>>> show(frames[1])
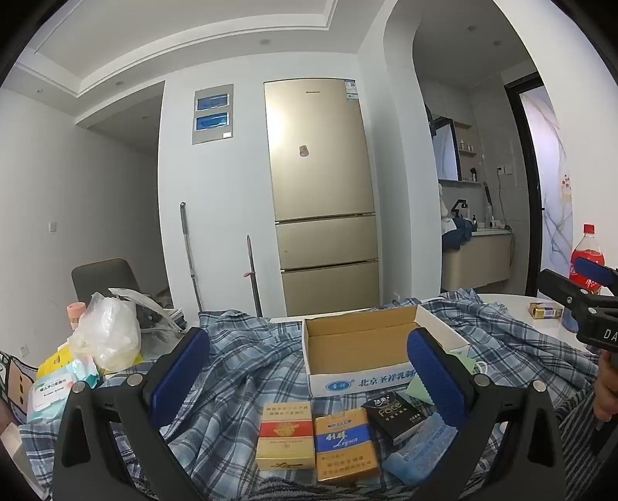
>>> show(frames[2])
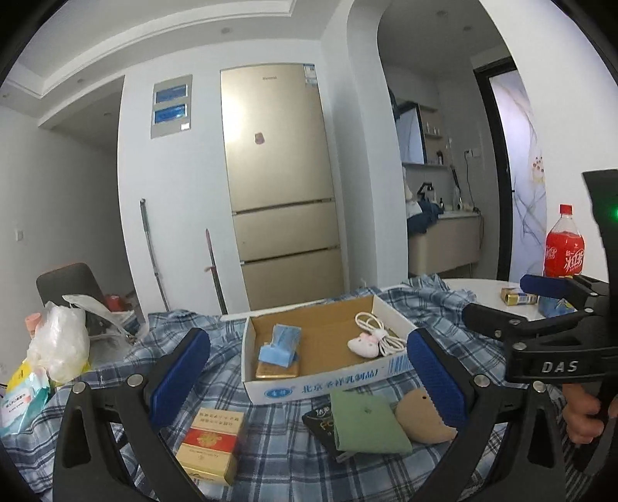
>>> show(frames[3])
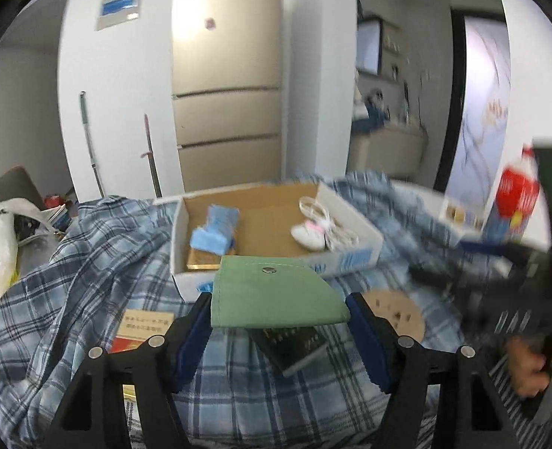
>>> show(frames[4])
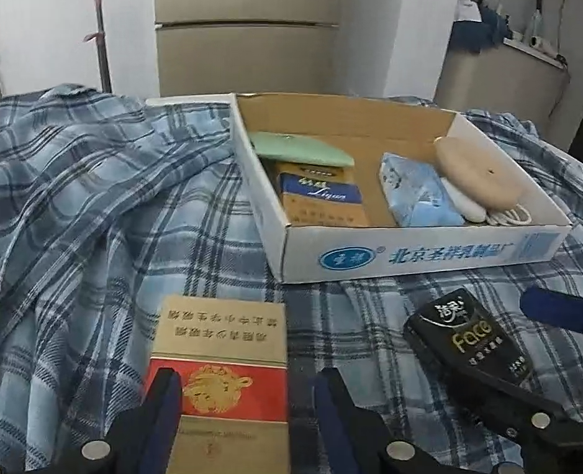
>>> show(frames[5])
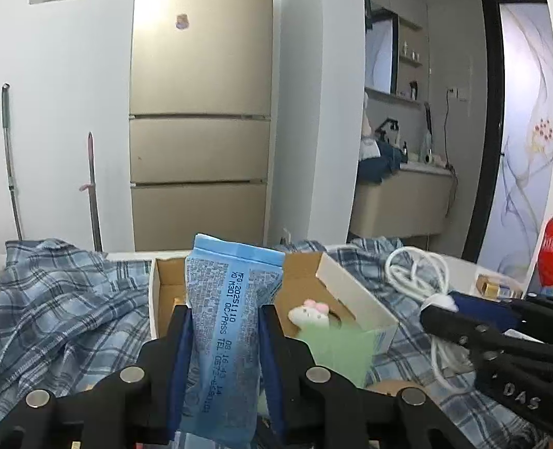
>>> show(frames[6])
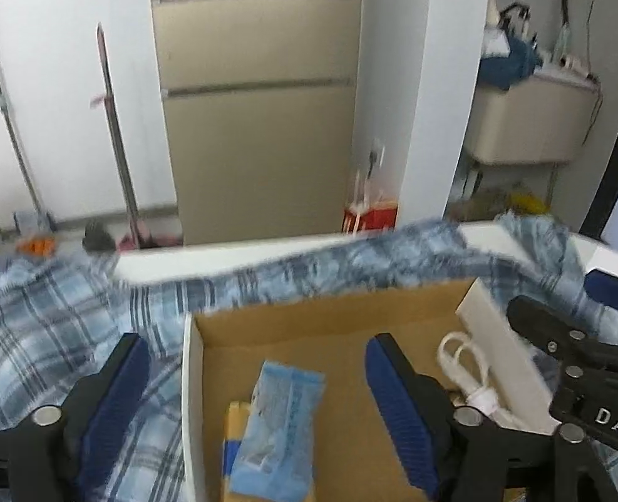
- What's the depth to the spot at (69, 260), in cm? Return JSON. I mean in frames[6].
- {"result_cm": 31.7}
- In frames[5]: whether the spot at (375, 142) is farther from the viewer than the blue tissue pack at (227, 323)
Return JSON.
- {"result": true}
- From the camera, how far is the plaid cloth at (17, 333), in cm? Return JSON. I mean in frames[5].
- {"result_cm": 20.4}
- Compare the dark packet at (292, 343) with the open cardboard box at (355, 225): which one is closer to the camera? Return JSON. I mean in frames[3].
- {"result": "dark packet"}
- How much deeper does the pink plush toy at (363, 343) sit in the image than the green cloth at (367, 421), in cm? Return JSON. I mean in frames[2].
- {"result_cm": 13.8}
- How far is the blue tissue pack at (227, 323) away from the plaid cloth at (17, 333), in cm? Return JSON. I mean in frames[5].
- {"result_cm": 24.0}
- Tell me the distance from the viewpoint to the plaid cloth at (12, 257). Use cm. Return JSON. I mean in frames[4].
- {"result_cm": 15.7}
